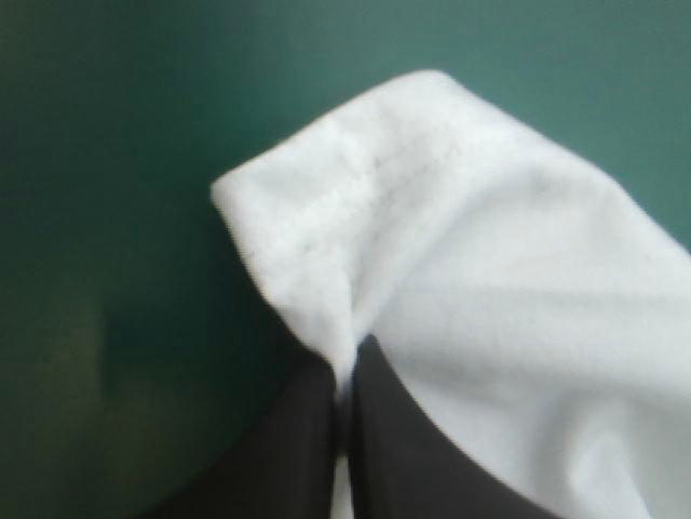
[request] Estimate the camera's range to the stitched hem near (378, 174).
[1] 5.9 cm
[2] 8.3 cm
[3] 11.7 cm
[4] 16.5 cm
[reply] 3
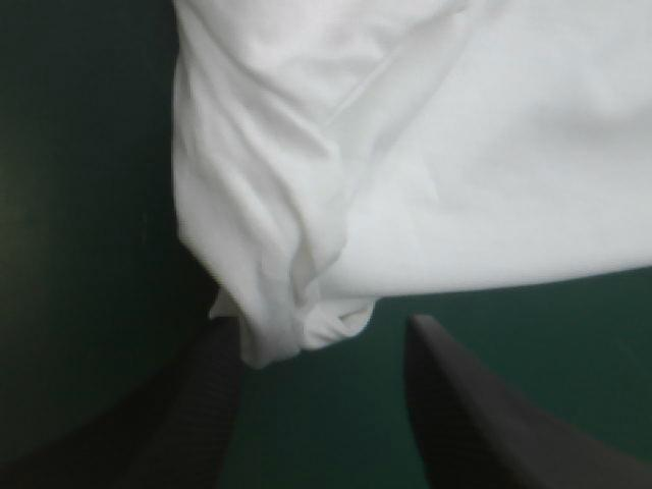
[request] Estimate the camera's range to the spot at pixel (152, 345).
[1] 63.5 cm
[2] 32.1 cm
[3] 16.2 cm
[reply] 3
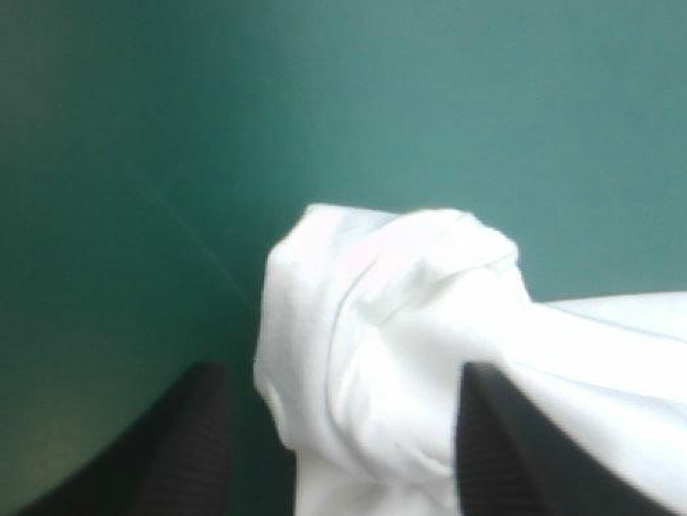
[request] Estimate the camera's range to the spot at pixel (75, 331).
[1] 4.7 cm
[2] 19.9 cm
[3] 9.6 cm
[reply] 2
